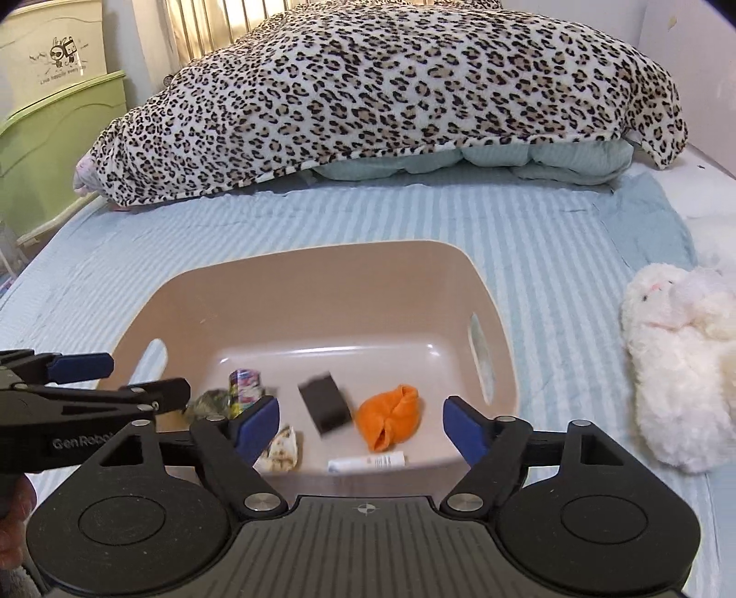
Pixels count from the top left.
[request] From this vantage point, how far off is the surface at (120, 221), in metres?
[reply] Close to 0.705 metres.
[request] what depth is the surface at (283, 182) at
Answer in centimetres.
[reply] Around 67.0 centimetres.
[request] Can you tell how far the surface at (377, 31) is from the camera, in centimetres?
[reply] Maybe 45.4 centimetres.
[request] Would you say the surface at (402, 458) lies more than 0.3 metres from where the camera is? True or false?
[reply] False
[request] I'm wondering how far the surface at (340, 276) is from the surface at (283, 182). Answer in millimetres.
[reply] Roughly 471 millimetres in a straight line.
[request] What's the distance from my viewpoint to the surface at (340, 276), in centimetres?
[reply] Looks like 30.6 centimetres.
